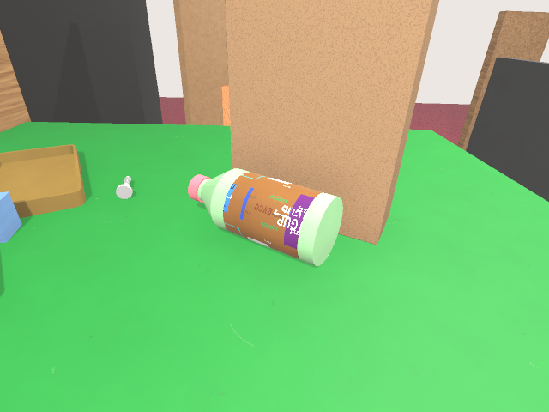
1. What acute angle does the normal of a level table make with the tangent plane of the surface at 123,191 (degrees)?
1 degree.
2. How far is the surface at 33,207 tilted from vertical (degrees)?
0 degrees.
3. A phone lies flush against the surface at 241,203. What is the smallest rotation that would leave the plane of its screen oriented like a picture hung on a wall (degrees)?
32 degrees.
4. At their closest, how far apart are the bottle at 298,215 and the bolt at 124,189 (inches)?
4 inches.
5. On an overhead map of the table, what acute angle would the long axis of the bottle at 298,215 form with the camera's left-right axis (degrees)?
32 degrees.
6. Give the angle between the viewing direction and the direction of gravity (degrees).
61 degrees.
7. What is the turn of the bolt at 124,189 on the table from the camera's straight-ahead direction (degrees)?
16 degrees.
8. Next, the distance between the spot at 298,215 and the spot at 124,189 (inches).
10 inches.
